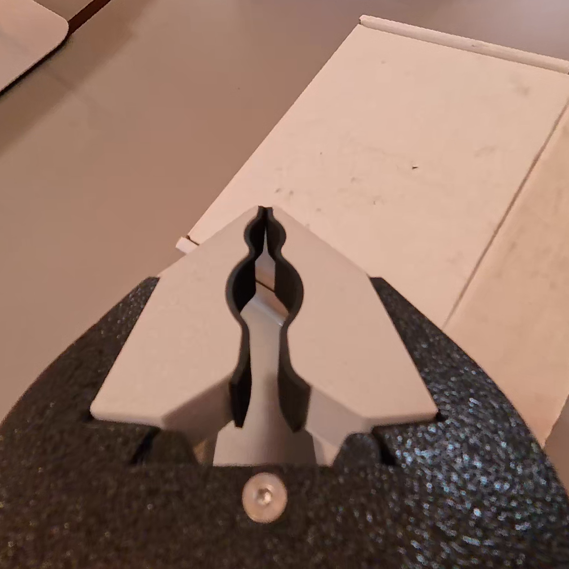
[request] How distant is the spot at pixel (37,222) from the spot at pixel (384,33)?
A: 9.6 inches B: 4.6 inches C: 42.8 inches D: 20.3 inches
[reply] A
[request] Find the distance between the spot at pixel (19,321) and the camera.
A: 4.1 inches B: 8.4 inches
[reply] B
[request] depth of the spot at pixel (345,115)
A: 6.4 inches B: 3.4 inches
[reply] A
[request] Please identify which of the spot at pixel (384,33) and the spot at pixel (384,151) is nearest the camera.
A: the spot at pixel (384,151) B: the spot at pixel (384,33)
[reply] A
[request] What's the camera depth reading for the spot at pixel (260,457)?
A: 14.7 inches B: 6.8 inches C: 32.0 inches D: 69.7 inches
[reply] B
